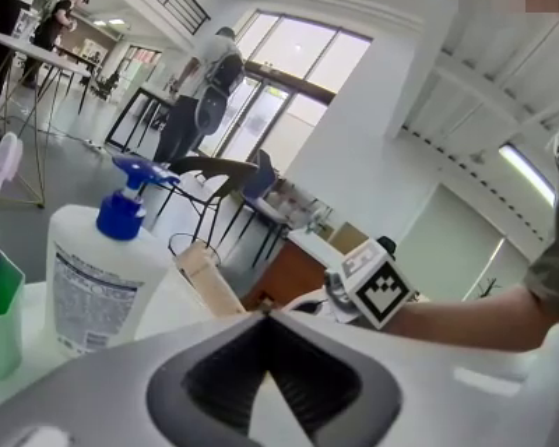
The surface at (327, 220) is at a depth of 380 centimetres.
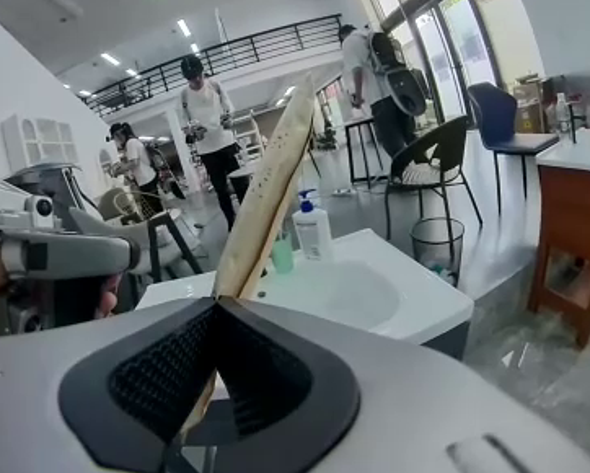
The strip at (264, 199) is at a depth of 13 centimetres.
